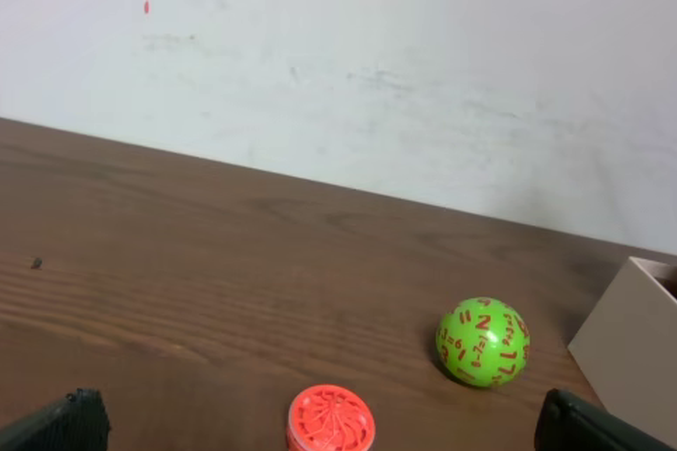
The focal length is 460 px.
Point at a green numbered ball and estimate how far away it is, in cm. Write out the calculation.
Location: (484, 334)
Endpoints: (436, 342), (529, 342)
Span in the image = 529 - 436 = 93 px
Actual span ≈ 6.4 cm
Distance = focal length × actual span / span in the image = 460 × 6.4 / 93 = 31.7 cm
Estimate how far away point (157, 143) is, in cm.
57.4
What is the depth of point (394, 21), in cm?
49.5
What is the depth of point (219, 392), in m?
0.295
